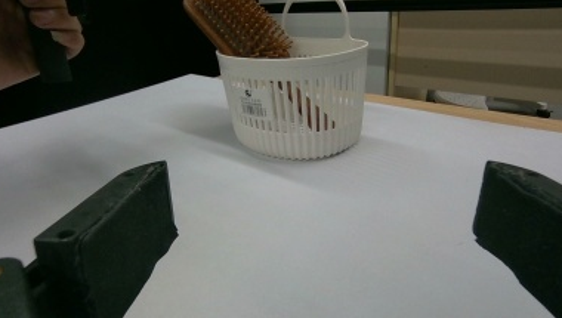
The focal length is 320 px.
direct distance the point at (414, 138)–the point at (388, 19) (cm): 119.3
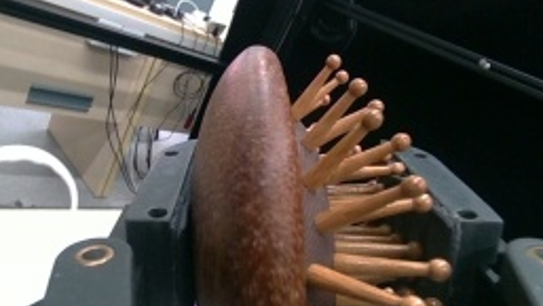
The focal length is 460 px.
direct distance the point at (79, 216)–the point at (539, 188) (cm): 105.1
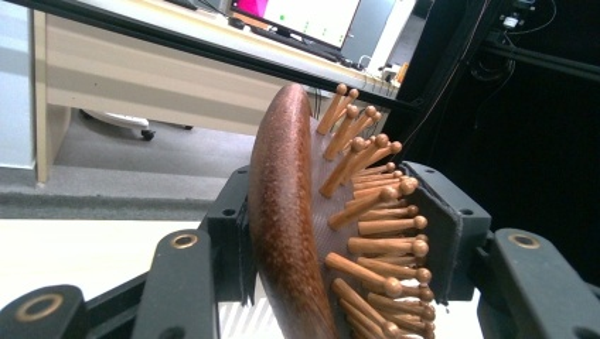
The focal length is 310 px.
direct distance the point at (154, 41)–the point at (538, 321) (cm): 90.3
